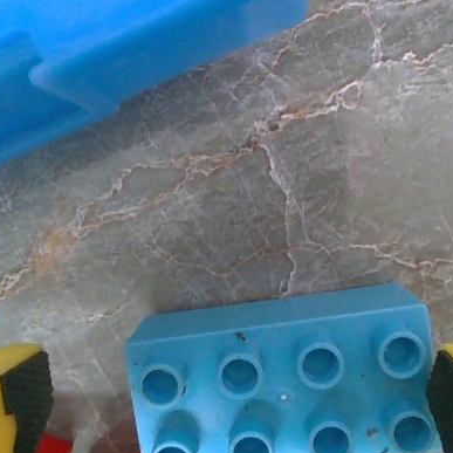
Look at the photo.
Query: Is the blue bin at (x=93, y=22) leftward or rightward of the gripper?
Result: Left.
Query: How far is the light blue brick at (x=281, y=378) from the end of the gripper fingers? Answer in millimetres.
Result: 10 millimetres.
